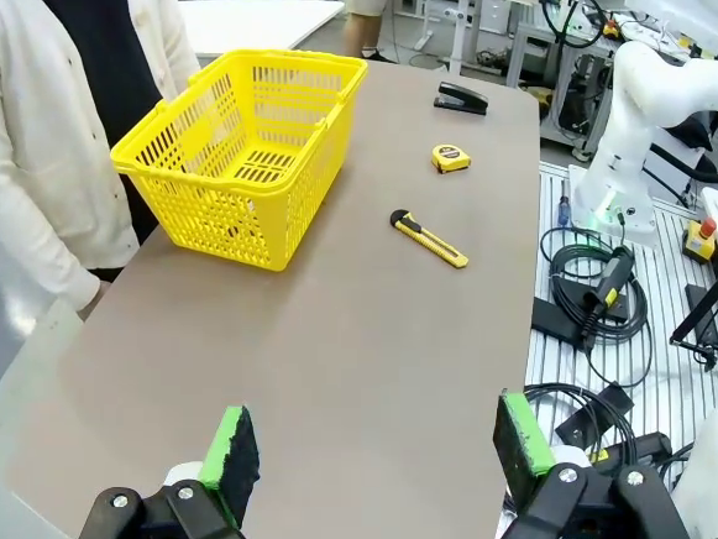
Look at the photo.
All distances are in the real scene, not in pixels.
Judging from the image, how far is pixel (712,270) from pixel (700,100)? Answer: 45.9 cm
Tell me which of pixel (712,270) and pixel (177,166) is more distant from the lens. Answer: pixel (712,270)
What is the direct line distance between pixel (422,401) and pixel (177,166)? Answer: 48.0 cm
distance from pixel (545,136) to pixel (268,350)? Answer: 237.7 cm
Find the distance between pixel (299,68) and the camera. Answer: 68.7 cm
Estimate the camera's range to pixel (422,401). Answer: 50.9 cm
